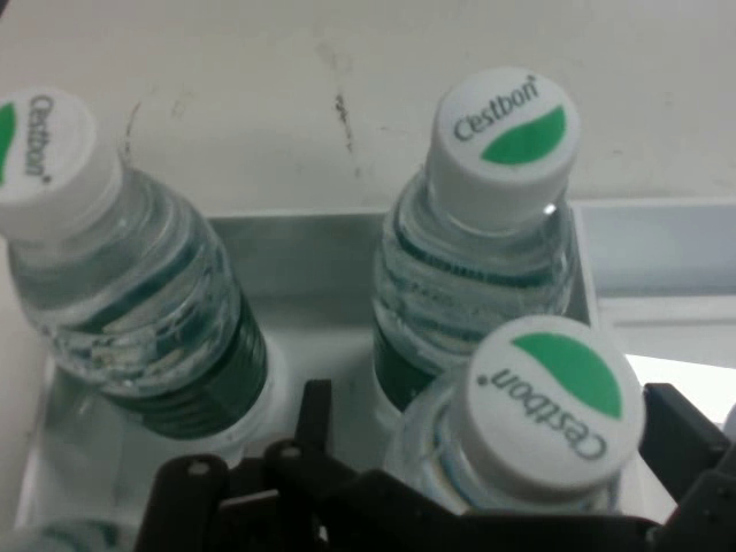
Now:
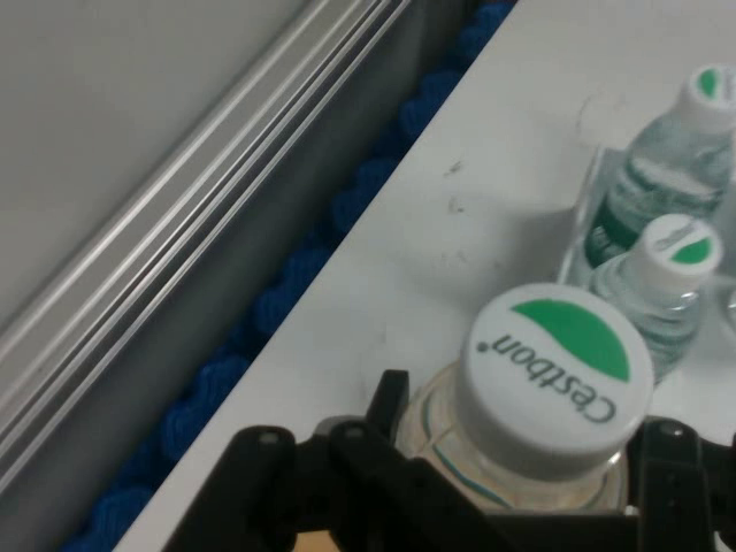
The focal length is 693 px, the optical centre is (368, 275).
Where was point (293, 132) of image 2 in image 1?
out of view
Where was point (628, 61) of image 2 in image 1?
[185, 41]
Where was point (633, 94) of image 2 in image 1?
[199, 90]
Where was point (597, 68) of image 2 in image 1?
[143, 64]
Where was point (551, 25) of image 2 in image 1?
[68, 16]
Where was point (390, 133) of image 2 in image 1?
out of view
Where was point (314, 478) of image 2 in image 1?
moved
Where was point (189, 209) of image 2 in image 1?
out of view
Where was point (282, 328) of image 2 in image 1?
out of view
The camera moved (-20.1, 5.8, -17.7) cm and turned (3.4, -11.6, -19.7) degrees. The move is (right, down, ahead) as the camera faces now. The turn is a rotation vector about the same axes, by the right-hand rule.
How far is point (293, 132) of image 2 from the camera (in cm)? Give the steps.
Match in image 1: out of view, so can't triangulate
Depth: about 67.7 cm
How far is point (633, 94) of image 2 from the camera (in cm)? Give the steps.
Match in image 1: (199, 90)
Lens distortion: small
Without the rotation = (199, 90) rotated by (-3.4, 11.6, 19.7) degrees = (404, 115)
Parallax in x = 404 - 633 = -229 px
Pixels from centre = 404 - 368 = 36 px
Depth = (focal length * move right - pixels from centre * move ahead) / parallax = (693 * (-20.1) - 36 * (-17.7)) / (-229) = (-13929.3 - (-637.2)) / (-229) = -13292.1 / (-229) = 58.0 cm
